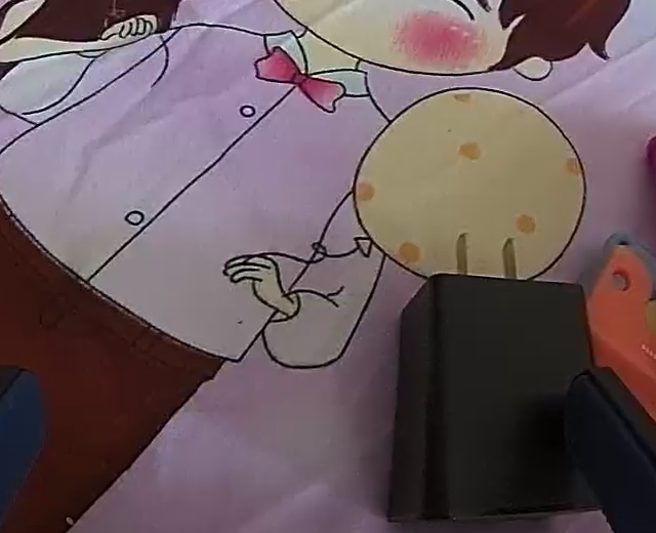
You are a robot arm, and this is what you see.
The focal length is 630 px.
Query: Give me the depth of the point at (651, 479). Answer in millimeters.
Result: Somewhere near 83 millimeters.
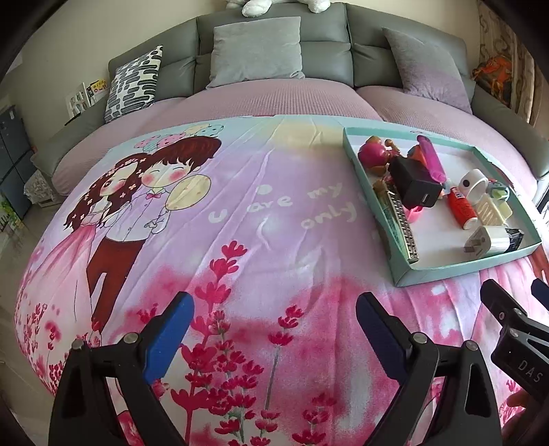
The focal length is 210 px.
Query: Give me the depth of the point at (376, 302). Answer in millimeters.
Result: Somewhere near 94 millimeters.
